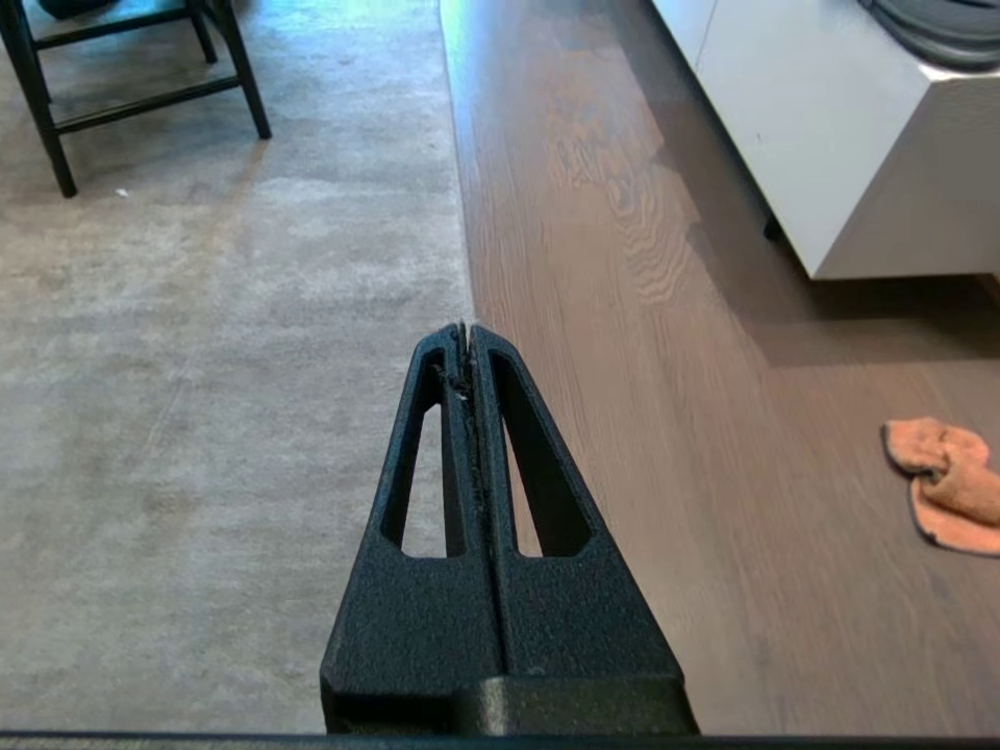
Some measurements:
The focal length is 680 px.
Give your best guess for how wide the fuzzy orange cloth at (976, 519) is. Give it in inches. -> 4.3
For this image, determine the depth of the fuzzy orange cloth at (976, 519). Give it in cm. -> 83.4
